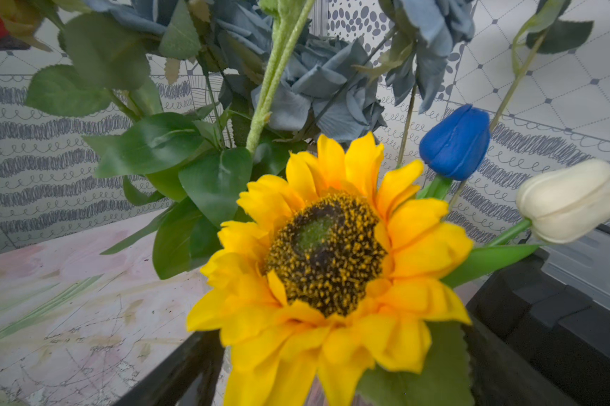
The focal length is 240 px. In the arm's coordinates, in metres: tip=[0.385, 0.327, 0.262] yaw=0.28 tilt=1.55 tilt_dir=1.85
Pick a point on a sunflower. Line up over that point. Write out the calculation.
Sunflower: pixel (330, 262)
Where the gripper would land: (336, 325)
Gap right in the image ≈ -0.006 m
Gap up in the image ≈ -0.002 m
Image right, in the arm's axes = (cos(yaw), sin(yaw)) = (cos(0.28), sin(0.28)) = (0.961, 0.276)
Image up, in the arm's axes = (-sin(yaw), cos(yaw)) = (-0.276, 0.961)
Move = gap right × image right + gap up × image up = -0.006 × (0.961, 0.276) + (-0.002) × (-0.276, 0.961) = (-0.005, -0.004) m
New position = tip + move = (0.385, 0.327) + (-0.005, -0.004) = (0.380, 0.323) m
Length of the move = √((-0.005)² + (-0.004)²) = 0.006 m
Lined up before the move (within 0.02 m)? 0.006 < 0.02, so yes
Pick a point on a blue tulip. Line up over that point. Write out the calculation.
Blue tulip: pixel (456, 142)
Where the gripper would land: (336, 325)
Gap right in the image ≈ 0.064 m
Gap up in the image ≈ 0.073 m
Image right, in the arm's axes = (cos(yaw), sin(yaw)) = (cos(0.28), sin(0.28)) = (0.961, 0.276)
Image up, in the arm's axes = (-sin(yaw), cos(yaw)) = (-0.276, 0.961)
Move = gap right × image right + gap up × image up = 0.064 × (0.961, 0.276) + 0.073 × (-0.276, 0.961) = (0.041, 0.088) m
New position = tip + move = (0.385, 0.327) + (0.041, 0.088) = (0.426, 0.415) m
Length of the move = √(0.041² + 0.088²) = 0.097 m
Lined up before the move (within 0.02 m)? 0.097 ≥ 0.02, so no
